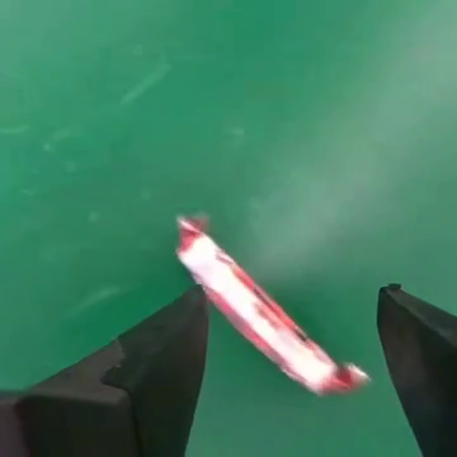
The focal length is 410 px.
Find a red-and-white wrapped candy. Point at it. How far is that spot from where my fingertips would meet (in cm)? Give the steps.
Where the fingertips would meet: pixel (295, 304), depth ≈ 11.0 cm
Red-and-white wrapped candy: pixel (260, 309), depth ≈ 13.1 cm
Ahead = object depth − fingertip depth = 13.1 − 11.0 = 2.1 cm
Right of the fingertips ≈ -0.9 cm
Down from the fingertips ≈ 0.5 cm
Distance = √(ahead² + right² + down²) = √(2.1² + (-0.9)² + 0.5²) = 2.3 cm
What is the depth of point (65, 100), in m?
0.135
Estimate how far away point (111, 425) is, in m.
0.053
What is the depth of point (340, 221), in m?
0.146
